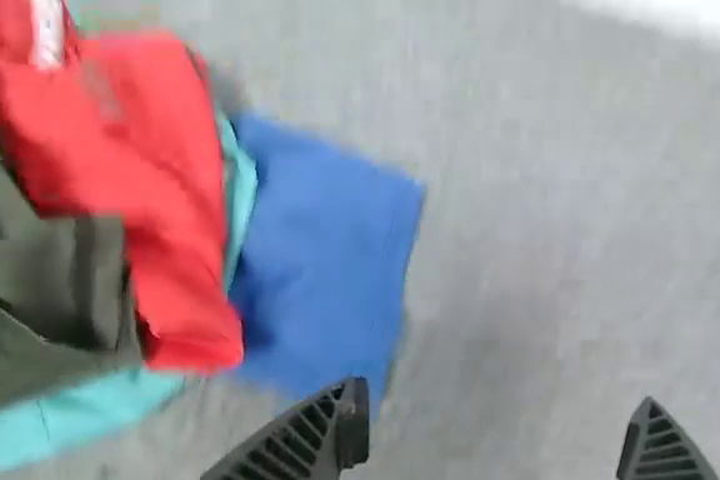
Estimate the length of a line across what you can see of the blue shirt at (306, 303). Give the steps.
True span ≈ 16.0 cm
Endpoints: (292, 397), (332, 144)
Apparent span = sqrt((332 - 292)^2 + (397 - 144)^2) = 256 px
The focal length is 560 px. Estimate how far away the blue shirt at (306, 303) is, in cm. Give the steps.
Depth = focal length * true span / apparent span = 560 * 16.0 / 256 = 35.0 cm
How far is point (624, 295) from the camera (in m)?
0.38
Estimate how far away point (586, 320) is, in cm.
37.0
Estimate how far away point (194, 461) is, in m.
0.28
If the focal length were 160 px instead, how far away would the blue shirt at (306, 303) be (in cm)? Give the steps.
Depth = focal length * true span / apparent span = 160 * 16.0 / 256 = 10.0 cm
